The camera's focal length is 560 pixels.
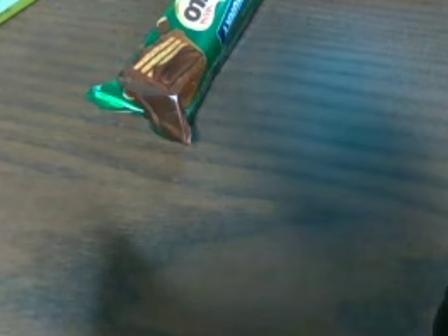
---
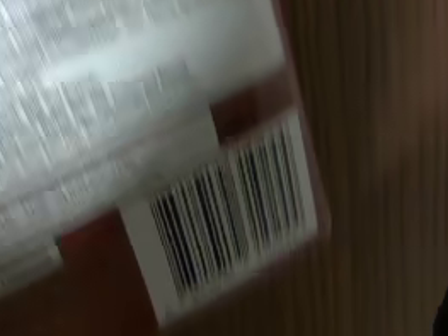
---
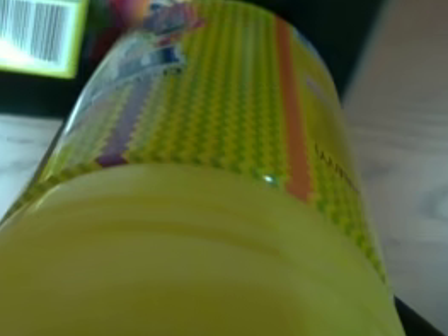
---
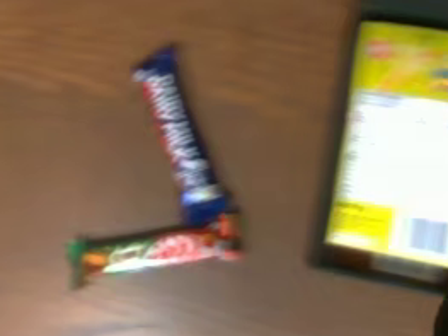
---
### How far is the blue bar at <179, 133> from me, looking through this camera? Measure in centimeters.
Around 45 centimeters

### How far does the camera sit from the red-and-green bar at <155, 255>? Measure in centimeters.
Around 44 centimeters

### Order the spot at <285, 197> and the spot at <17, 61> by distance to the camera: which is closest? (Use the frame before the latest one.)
The spot at <285, 197>

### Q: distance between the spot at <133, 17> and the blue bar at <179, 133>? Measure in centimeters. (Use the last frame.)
Around 12 centimeters

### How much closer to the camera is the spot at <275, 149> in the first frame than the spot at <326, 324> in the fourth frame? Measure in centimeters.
25 centimeters

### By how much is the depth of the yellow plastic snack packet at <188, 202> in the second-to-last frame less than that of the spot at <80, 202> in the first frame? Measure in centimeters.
12 centimeters

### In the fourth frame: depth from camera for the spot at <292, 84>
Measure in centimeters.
Around 46 centimeters

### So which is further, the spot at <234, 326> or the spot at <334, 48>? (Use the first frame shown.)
The spot at <334, 48>

